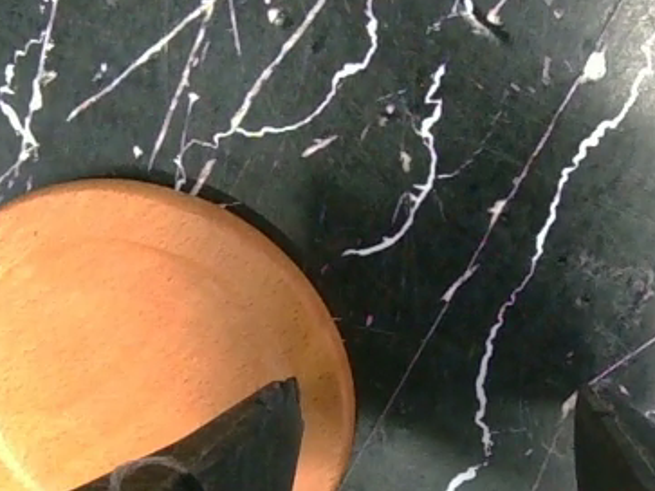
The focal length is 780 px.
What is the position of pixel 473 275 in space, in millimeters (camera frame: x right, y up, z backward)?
(28, -6, -149)

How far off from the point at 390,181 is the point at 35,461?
0.331 feet

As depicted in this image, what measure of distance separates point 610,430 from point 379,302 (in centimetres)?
6.0

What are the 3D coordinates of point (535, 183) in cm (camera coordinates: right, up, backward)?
(3.8, 1.2, -14.1)

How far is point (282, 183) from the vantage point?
0.15 m

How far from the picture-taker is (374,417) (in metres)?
0.16

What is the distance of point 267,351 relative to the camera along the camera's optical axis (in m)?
0.16

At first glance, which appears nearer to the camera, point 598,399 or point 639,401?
point 598,399

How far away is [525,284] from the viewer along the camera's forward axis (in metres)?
0.15

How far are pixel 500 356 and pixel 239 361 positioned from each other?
0.171 ft

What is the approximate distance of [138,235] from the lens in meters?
0.16

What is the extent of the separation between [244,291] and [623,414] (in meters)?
0.07

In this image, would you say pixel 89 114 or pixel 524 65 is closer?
pixel 524 65

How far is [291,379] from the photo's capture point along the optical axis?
0.15m

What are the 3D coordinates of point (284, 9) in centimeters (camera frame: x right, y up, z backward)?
(-0.7, 4.1, -14.5)

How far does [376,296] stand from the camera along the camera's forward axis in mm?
156

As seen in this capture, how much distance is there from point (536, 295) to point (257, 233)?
55mm

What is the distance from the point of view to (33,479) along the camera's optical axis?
0.18 metres

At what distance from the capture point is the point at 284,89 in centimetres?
14.9

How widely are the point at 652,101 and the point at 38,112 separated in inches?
4.51

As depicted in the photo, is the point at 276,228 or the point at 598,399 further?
the point at 276,228
